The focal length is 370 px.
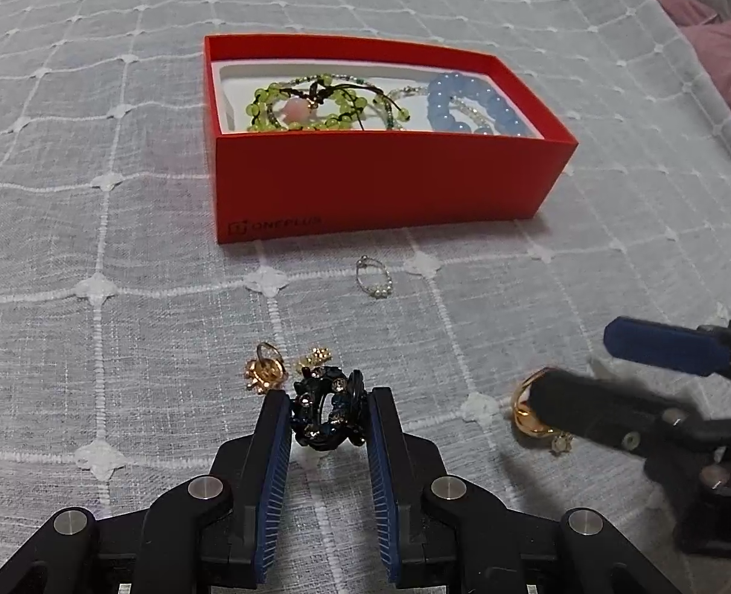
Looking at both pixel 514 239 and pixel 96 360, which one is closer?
pixel 96 360

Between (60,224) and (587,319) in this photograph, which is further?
(587,319)

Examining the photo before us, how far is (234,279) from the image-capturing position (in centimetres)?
17.6

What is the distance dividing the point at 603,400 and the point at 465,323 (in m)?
0.085

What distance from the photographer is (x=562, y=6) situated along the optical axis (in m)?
0.493

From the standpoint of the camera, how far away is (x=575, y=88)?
0.380 meters

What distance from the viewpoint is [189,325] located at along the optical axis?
0.529 ft

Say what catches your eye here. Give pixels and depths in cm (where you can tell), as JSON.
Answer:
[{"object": "gold charm", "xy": [314, 358]}, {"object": "thin silver ring", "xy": [373, 277]}, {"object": "small gold ring", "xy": [261, 370]}, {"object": "black jewelled ring", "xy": [328, 408]}, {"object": "red box", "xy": [380, 175], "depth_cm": 18.1}, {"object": "bed cover", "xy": [31, 237], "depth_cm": 16.2}]

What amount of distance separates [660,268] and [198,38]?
0.382 m

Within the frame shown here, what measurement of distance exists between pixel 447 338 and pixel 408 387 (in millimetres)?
30

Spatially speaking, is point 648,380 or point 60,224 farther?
point 648,380

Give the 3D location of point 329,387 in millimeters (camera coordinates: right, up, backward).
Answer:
(-10, -25, -122)

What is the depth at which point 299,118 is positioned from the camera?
7.19 inches

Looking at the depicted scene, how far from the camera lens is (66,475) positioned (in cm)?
11.6

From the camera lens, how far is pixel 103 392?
0.137 metres

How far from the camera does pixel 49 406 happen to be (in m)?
0.127

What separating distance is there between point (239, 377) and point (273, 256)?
58 millimetres

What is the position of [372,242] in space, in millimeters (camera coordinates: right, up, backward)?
(3, 25, -205)
